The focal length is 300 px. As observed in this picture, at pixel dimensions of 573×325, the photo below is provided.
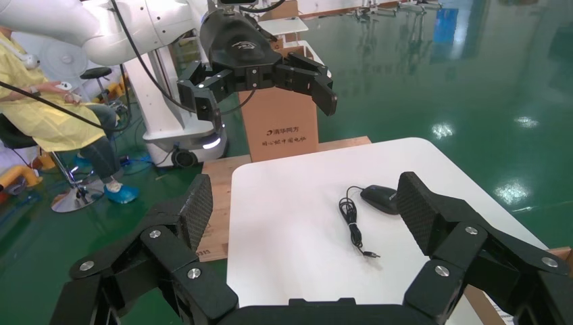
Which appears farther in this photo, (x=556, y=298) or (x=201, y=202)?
(x=201, y=202)

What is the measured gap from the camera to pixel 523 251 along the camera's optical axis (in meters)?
0.091

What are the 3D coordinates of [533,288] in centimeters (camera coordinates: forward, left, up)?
(8.4, -7.1, -3.5)

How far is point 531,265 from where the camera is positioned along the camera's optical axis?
8.5cm

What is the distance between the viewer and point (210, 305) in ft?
0.235

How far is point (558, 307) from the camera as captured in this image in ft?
0.247

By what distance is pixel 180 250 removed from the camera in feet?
0.297

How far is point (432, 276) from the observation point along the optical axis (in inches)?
3.07

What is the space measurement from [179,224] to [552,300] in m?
0.115

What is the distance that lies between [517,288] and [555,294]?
0.014m

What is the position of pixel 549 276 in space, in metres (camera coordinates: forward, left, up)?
(0.081, -0.073, -0.031)

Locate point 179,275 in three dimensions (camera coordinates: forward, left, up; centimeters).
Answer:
(8.1, 3.0, -3.0)

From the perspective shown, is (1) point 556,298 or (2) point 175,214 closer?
(1) point 556,298

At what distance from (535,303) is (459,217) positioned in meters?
0.035

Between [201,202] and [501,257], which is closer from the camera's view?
[501,257]

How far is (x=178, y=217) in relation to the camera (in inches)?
4.31

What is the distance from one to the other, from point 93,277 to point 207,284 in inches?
1.30

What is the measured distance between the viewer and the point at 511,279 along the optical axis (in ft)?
0.300

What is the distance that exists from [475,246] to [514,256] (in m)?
0.013

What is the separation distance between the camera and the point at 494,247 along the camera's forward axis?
98 millimetres
